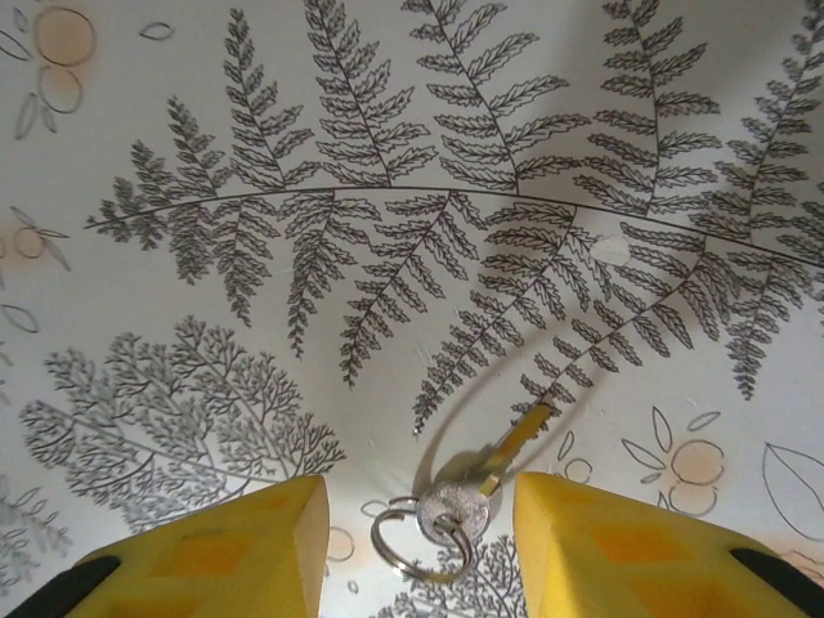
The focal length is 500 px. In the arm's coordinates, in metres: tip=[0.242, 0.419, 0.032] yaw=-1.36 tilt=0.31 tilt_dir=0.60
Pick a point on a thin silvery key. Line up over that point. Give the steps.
Thin silvery key: at (451, 511)
Where the gripper would land: (430, 460)
Offset right in the picture ~ 0.005 m
Offset up in the picture ~ -0.012 m
Picture right, in the arm's axes = (cos(yaw), sin(yaw)) = (cos(-1.36), sin(-1.36)) = (0.209, -0.978)
Picture up, in the arm's axes = (-sin(yaw), cos(yaw)) = (0.978, 0.209)
Move = offset right * picture right + offset up * picture up = 0.005 * (0.209, -0.978) + (-0.012) * (0.978, 0.209) = (-0.011, -0.007) m
New position = tip + move = (0.242, 0.419) + (-0.011, -0.007) = (0.231, 0.412) m
Distance to move = sqrt((-0.011)**2 + (-0.007)**2) = 0.013 m
Lined up already (within 0.02 m)? 0.013 < 0.02, so yes
